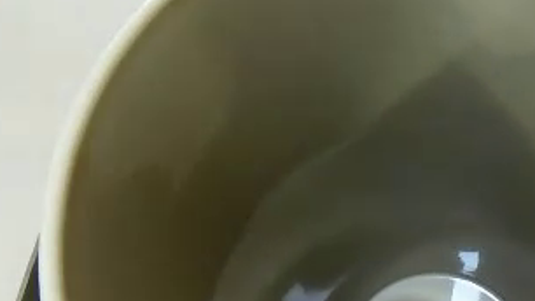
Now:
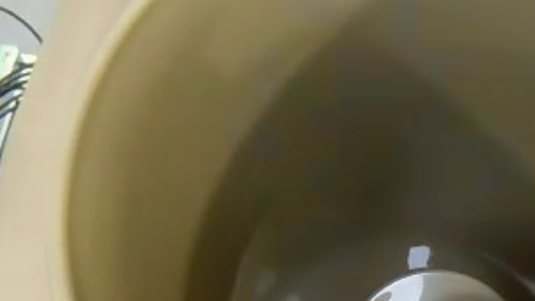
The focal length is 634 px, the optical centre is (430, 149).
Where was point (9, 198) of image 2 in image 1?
out of view
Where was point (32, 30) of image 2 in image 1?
out of view
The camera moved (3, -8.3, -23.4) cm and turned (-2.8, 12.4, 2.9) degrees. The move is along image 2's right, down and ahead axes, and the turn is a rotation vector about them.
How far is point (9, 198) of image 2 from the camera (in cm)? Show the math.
Same point in image 1: out of view, so can't triangulate
Estimated depth ≈ 43.8 cm
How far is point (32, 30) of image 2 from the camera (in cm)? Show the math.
Same point in image 1: out of view, so can't triangulate
Estimated depth ≈ 140.2 cm
